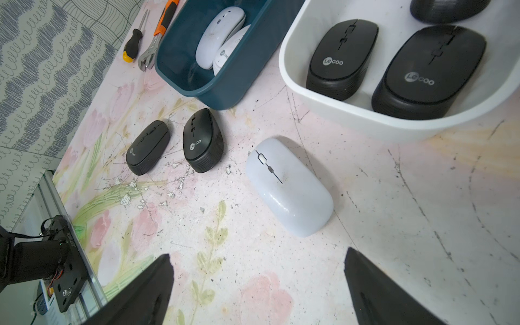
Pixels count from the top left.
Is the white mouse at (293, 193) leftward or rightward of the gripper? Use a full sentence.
For alignment with the white mouse at (293, 193), the direction of travel is right.
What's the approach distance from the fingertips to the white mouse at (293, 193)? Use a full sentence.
In the pointing direction, the distance still to close between the jaws and the white mouse at (293, 193) is 0.086 m.
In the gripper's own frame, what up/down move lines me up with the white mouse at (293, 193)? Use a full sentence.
In the gripper's frame, the vertical correction needed to align with the white mouse at (293, 193) is 0.022 m down.
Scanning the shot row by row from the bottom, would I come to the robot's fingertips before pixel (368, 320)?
No.
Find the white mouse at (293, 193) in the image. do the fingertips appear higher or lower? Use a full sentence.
The fingertips are lower in the image.
